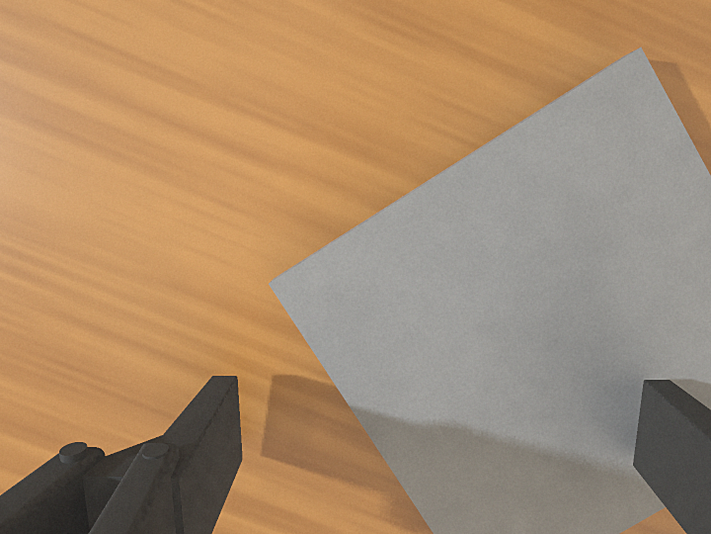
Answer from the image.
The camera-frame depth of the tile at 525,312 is 13.5 centimetres.
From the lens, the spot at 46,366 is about 14.5 centimetres away.
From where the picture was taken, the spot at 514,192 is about 13.1 centimetres away.
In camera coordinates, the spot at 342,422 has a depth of 14.7 centimetres.
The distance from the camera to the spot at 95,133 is 13.7 centimetres.
